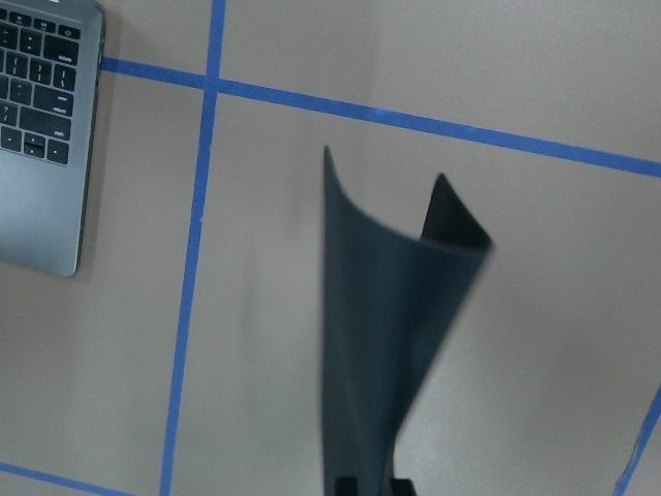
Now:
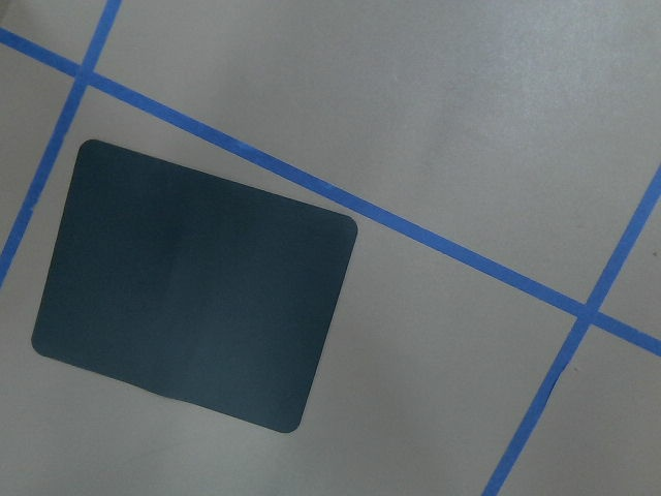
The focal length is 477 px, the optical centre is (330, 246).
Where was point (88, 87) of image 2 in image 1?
[218, 94]
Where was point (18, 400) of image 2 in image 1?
[235, 381]
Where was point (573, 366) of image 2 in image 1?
out of view
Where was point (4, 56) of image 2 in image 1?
[132, 86]
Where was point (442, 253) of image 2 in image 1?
[597, 165]
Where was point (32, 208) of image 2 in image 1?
[200, 219]
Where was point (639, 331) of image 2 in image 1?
out of view
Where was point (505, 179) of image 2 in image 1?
[652, 75]
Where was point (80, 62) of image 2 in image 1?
[203, 73]
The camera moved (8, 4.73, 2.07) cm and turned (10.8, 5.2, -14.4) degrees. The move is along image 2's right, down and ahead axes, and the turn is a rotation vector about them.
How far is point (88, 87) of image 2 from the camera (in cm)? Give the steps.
Same point in image 1: (218, 94)
Lens distortion: small
Without the rotation = (218, 94) rotated by (-10.8, -5.2, 14.4) degrees = (208, 158)
Disparity in x = 208 - 88 = 120 px
Pixels from centre = 208 - 330 = -122 px
Depth = (focal length × move right - pixels from centre × move ahead) / disparity = (477 × 8 - (-122) × 2.07) / 120 = (3816 - (-252.54)) / 120 = 4068.54 / 120 = 33.9 cm
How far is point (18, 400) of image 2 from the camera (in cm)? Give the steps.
Same point in image 1: (235, 381)
Lens distortion: small
Without the rotation = (235, 381) rotated by (-10.8, -5.2, 14.4) degrees = (135, 452)
Disparity in x = 135 - 18 = 117 px
Pixels from centre = 135 - 330 = -195 px
Depth = (focal length × move right - pixels from centre × move ahead) / disparity = (477 × 8 - (-195) × 2.07) / 117 = (3816 - (-403.65)) / 117 = 4219.65 / 117 = 36.1 cm
